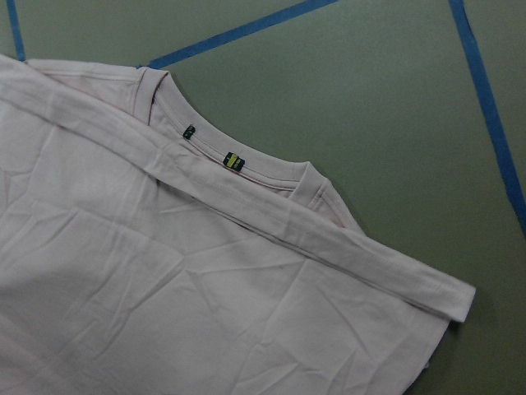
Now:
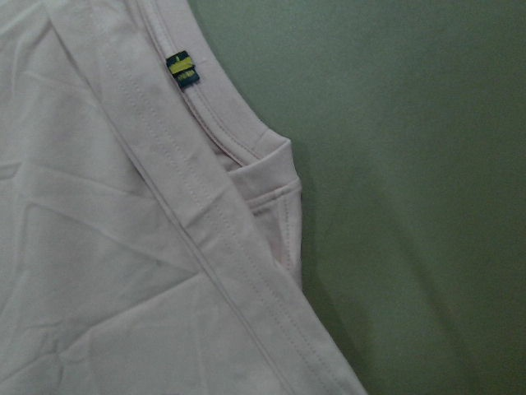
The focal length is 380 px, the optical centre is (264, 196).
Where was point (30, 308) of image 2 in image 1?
[78, 311]
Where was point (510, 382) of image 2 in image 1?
out of view
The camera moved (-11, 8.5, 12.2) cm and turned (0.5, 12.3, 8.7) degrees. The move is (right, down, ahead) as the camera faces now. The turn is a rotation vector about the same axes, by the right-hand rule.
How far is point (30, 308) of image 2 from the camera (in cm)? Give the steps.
Same point in image 1: (78, 311)
Lens distortion: small
Corrected for the turn = (78, 311) rotated by (-0.5, -12.3, -8.7) degrees = (-13, 368)
Disparity in y = 368 - 308 = 60 px
Pixels from centre = 368 - 196 = 172 px
Depth = (focal length * move down - pixels from centre * move ahead) / disparity = (380 * 8.5 - 172 * 12.2) / 60 = (3230 - 2098.4) / 60 = 1131.6 / 60 = 18.9 cm
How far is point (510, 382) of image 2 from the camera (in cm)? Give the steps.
Same point in image 1: out of view, so can't triangulate
Estimated depth ≈ 18.0 cm
